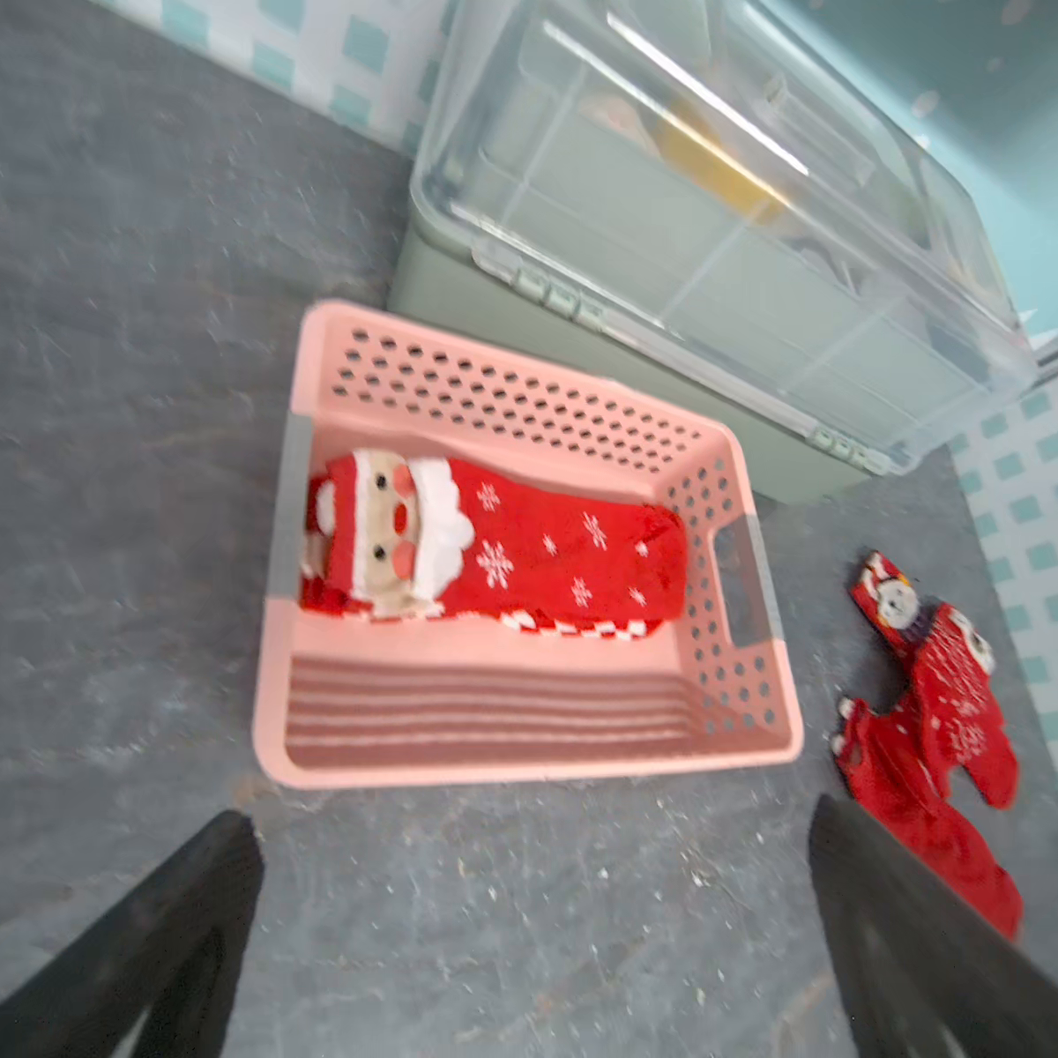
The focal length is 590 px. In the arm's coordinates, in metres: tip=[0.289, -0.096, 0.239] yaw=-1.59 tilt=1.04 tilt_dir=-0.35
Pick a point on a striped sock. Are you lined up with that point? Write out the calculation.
Striped sock: at (556, 627)
Spot straight below the gripper: (290, 848)
Gap right in the image ≈ 0.136 m
Gap up in the image ≈ 0.113 m
Image right, in the arm's axes = (cos(yaw), sin(yaw)) = (cos(-1.59), sin(-1.59)) = (-0.019, -1.000)
Image up, in the arm's axes = (-sin(yaw), cos(yaw)) = (1.000, -0.019)
Move = gap right * image right + gap up * image up = 0.136 * (-0.019, -1.000) + 0.113 * (1.000, -0.019) = (0.110, -0.138) m
Target = tip + move = (0.289, -0.096) + (0.110, -0.138) = (0.399, -0.234) m
Length of the move = sqrt(0.110^2 + (-0.138)^2) = 0.176 m
Lined up (within 0.02 m)? 0.176 >= 0.02, so no
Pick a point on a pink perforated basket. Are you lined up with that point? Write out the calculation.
Pink perforated basket: at (502, 393)
Spot straight below the gripper: (290, 848)
Gap right in the image ≈ 0.073 m
Gap up in the image ≈ 0.229 m
Image right, in the arm's axes = (cos(yaw), sin(yaw)) = (cos(-1.59), sin(-1.59)) = (-0.019, -1.000)
Image up, in the arm's axes = (-sin(yaw), cos(yaw)) = (1.000, -0.019)
Move = gap right * image right + gap up * image up = 0.073 * (-0.019, -1.000) + 0.229 * (1.000, -0.019) = (0.228, -0.077) m
Target = tip + move = (0.289, -0.096) + (0.228, -0.077) = (0.517, -0.173) m
Length of the move = sqrt(0.228^2 + (-0.077)^2) = 0.241 m
Lined up (within 0.02 m)? 0.241 >= 0.02, so no
